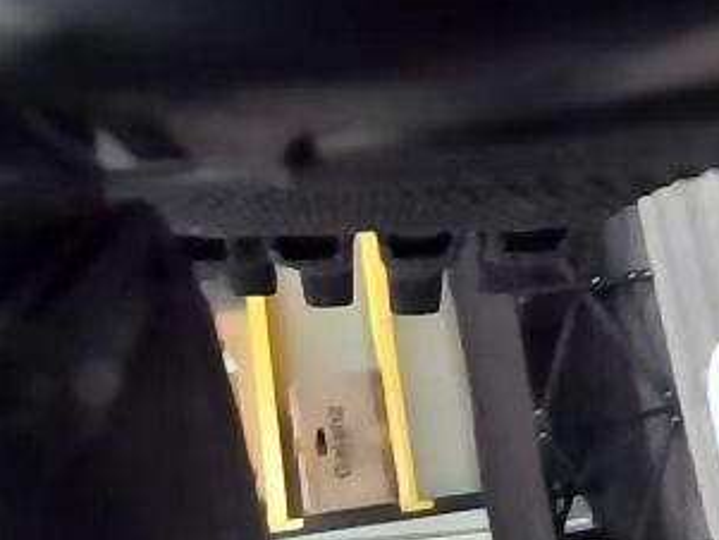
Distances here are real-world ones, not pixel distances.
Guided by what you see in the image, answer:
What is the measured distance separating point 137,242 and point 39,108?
0.51 inches

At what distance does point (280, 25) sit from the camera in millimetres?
55

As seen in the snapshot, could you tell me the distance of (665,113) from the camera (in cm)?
6.3

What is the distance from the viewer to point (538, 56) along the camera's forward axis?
0.057 m

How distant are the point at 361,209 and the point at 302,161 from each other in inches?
0.57

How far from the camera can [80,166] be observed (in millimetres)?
62

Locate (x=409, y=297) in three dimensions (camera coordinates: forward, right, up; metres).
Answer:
(0.137, 0.009, -0.006)

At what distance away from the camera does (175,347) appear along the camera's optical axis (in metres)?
0.063

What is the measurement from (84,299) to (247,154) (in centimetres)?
1.9

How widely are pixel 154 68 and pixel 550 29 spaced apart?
0.096ft

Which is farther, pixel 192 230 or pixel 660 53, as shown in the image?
pixel 192 230

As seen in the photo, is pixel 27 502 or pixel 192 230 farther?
pixel 192 230

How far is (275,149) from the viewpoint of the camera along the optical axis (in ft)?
0.208

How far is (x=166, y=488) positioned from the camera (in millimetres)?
59

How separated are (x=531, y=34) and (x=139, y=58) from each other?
2.9 cm

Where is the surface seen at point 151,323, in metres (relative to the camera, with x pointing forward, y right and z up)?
(0.061, -0.018, -0.005)

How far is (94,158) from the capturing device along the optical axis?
0.204ft

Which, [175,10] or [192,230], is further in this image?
[192,230]

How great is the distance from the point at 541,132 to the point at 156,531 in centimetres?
4.6

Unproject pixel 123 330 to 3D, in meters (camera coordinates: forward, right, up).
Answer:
(0.057, -0.019, -0.005)

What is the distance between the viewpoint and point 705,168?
7.4 centimetres
